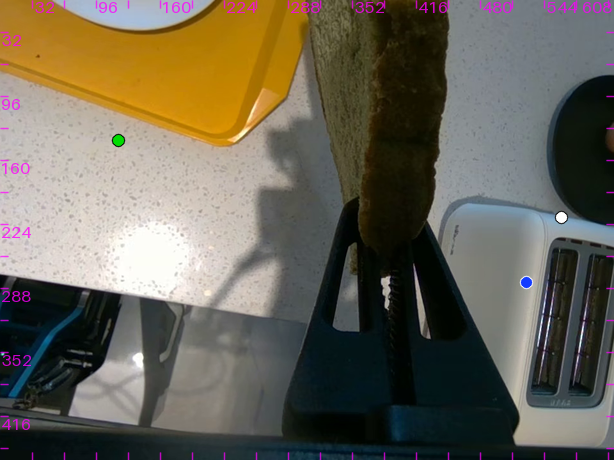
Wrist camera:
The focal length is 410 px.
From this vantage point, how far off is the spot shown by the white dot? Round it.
About 34 cm.

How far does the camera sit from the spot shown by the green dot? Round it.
About 41 cm.

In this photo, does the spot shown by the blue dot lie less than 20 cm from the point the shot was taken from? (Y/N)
N.

